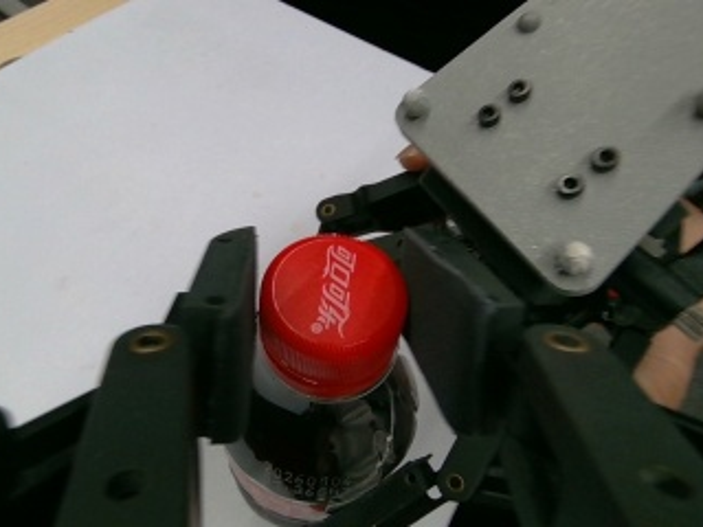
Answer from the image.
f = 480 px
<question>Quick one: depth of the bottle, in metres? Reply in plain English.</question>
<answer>0.13 m or so.</answer>
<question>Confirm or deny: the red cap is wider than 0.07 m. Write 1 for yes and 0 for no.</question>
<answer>0</answer>
